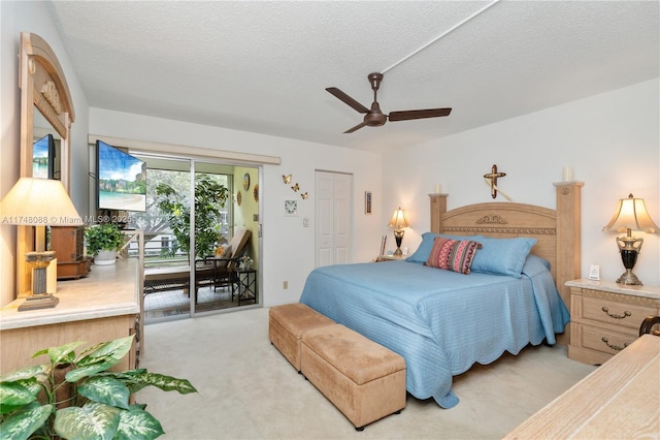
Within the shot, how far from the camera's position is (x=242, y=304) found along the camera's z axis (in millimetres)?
4605

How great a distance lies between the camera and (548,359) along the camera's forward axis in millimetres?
2789

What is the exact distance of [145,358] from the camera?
2828 millimetres

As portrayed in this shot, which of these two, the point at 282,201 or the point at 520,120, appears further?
the point at 282,201

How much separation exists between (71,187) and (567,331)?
14.6ft

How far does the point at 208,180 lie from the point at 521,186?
3975mm

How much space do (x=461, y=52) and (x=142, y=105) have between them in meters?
3.17

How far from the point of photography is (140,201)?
10.3 feet

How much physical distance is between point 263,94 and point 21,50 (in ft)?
6.22

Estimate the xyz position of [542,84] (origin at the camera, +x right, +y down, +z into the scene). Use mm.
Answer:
(1888, -1203, 2791)

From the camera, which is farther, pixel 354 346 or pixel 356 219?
pixel 356 219

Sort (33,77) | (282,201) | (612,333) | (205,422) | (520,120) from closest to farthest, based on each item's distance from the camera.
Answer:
(33,77) → (205,422) → (612,333) → (520,120) → (282,201)

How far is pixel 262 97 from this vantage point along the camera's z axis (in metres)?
3.13

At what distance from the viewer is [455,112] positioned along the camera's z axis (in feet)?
11.4

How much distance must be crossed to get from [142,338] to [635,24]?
173 inches

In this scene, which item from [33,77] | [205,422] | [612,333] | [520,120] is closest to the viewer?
[33,77]

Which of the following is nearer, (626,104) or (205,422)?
(205,422)

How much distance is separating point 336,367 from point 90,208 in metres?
2.92

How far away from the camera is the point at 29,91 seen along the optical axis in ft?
4.61

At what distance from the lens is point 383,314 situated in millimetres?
2355

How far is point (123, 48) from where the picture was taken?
2.26m

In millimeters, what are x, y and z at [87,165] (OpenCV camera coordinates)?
(-2479, -553, 3213)

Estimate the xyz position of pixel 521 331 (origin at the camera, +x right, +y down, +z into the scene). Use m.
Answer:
(1.63, 0.94, 2.68)
